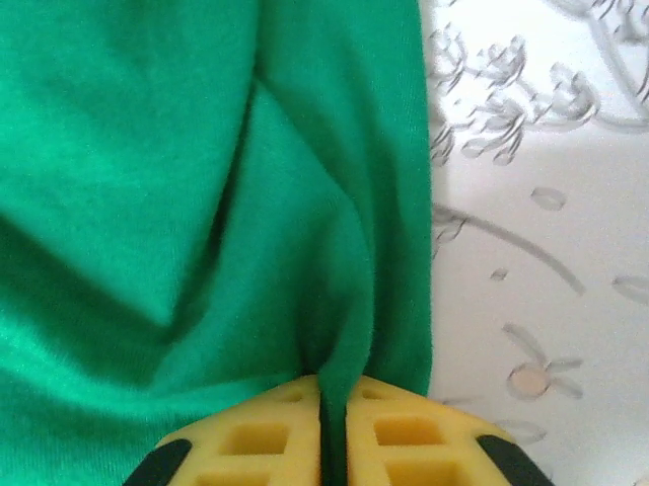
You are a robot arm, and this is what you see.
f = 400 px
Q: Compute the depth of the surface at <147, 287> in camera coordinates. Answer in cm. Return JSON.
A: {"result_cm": 9.9}
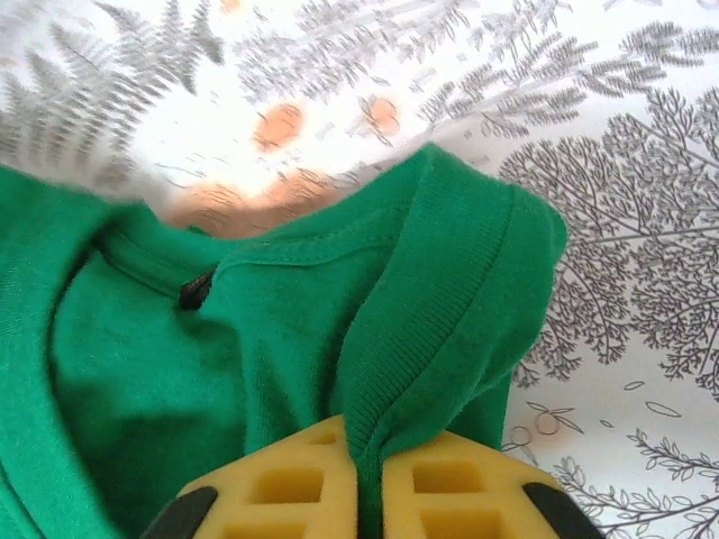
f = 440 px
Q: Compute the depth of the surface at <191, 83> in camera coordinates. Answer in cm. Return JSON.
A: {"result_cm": 20.7}
